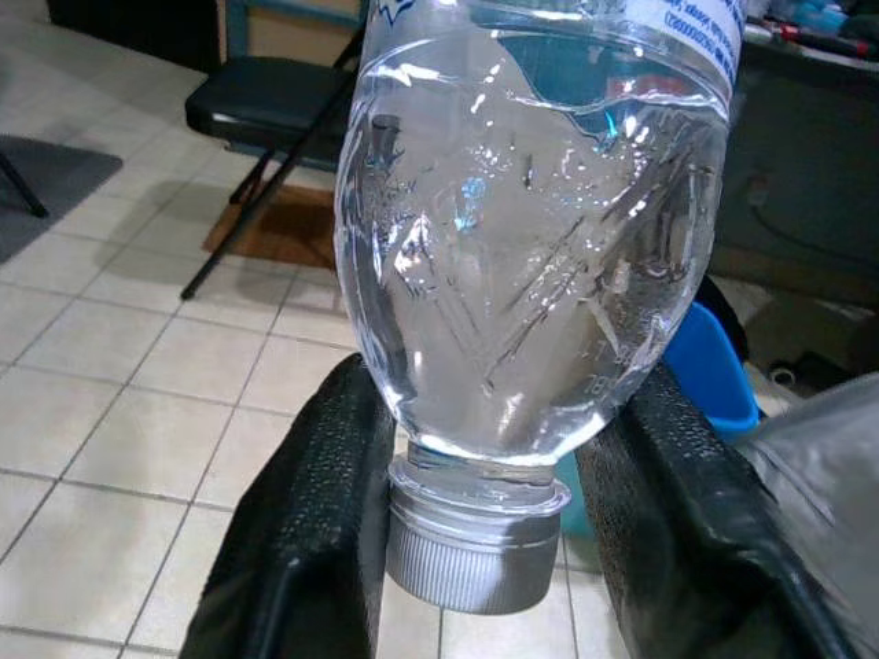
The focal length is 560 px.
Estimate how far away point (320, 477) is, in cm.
6.6
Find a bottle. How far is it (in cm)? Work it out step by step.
Position in the image: (566, 301)
Edges: (340, 269), (681, 317)
Span in pixels = √((681 − 340)² + (317 − 269)²) = 344 px
Physical span ≈ 4.8 cm
Distance from the camera = focal length × physical span ÷ span in pixels = 560 × 4.8 ÷ 344 = 7.8 cm
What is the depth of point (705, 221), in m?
0.076
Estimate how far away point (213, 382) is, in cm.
100.8
